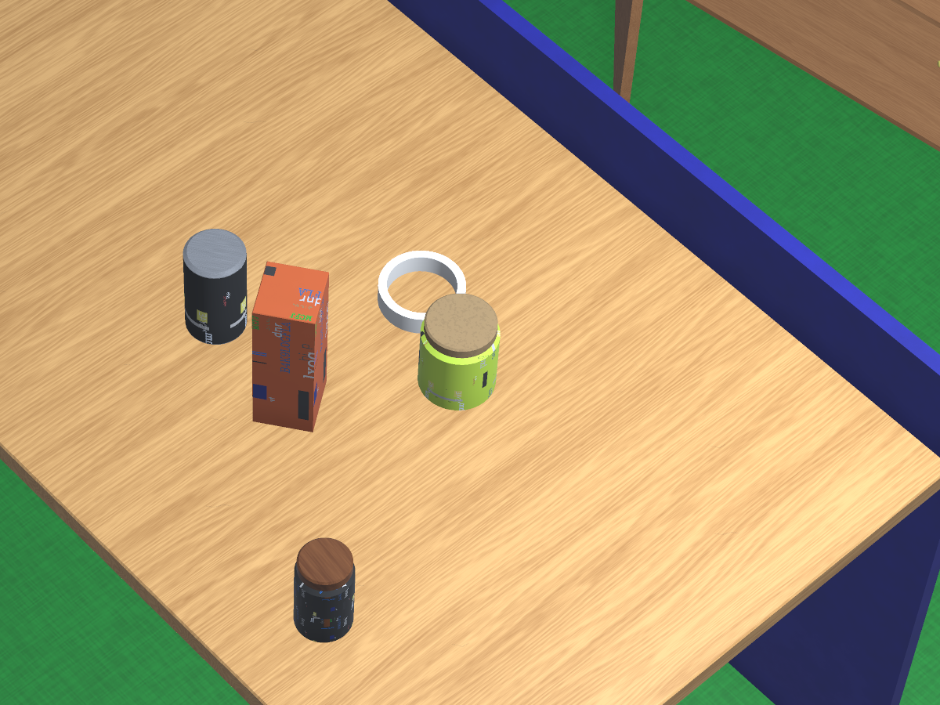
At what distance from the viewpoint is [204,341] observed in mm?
3451

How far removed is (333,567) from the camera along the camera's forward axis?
124.62 inches

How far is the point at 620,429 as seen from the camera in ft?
11.213

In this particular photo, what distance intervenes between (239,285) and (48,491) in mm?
291

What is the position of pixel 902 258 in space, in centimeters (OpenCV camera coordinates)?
(58.9, -12.9, 443.1)

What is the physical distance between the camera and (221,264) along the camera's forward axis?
3369 millimetres

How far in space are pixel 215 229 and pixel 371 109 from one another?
1.133ft

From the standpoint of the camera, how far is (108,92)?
144.31 inches

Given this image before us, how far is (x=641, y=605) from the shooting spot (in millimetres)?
3286

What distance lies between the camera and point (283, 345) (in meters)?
3.284

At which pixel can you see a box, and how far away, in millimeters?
(290, 346), 3284 millimeters

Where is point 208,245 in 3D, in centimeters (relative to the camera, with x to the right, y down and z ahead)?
(-27.2, -11.1, 338.3)

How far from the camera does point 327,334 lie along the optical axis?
336.6 cm

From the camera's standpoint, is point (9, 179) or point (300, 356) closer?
point (300, 356)

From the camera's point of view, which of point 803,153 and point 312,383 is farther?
point 803,153

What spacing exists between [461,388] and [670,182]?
345 mm

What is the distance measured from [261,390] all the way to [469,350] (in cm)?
21.9

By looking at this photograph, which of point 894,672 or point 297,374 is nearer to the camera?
point 297,374
